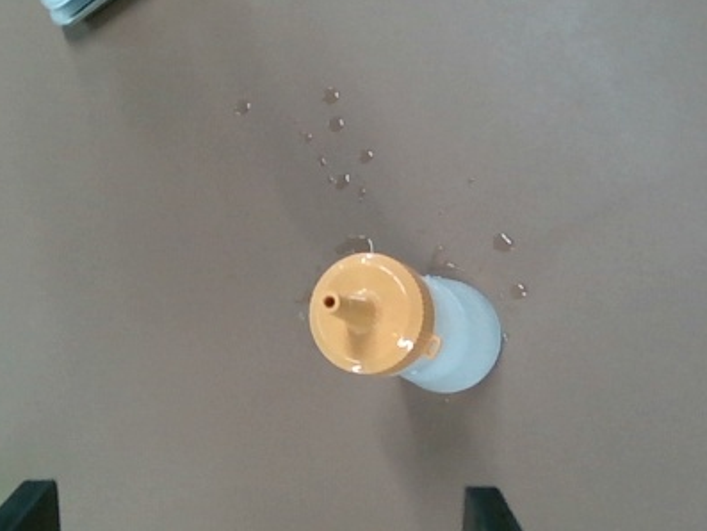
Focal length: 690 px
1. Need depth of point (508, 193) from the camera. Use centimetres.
45.0 cm
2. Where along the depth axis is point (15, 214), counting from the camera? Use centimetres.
60.3 cm
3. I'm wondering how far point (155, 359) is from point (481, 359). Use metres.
0.254 m
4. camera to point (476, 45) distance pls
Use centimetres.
47.5 cm
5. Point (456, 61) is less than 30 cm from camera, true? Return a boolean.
False
